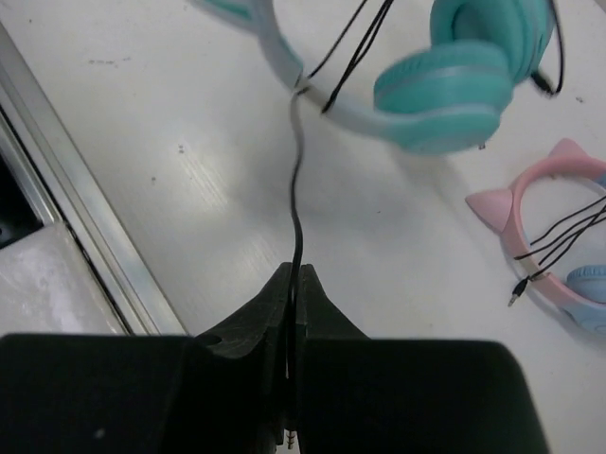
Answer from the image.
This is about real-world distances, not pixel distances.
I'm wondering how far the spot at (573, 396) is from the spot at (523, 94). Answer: roughly 35.3 cm
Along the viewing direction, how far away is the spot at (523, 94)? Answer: roughly 46.5 cm
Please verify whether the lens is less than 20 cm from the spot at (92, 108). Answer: no
